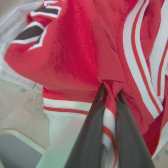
In camera coordinates, the surface at (x=3, y=82) has a depth of 4.8 inches.
Measured in 3D, the distance from the surface at (x=23, y=14) to the surface at (x=17, y=13) is 0.2 inches.
The distance between the camera and the surface at (x=23, y=14) comes out to 4.2 inches.
The camera sees the surface at (x=17, y=13) at a depth of 4.1 inches.
Taking depth into account, the surface at (x=3, y=82) and the surface at (x=4, y=37) are 1.6 inches apart.
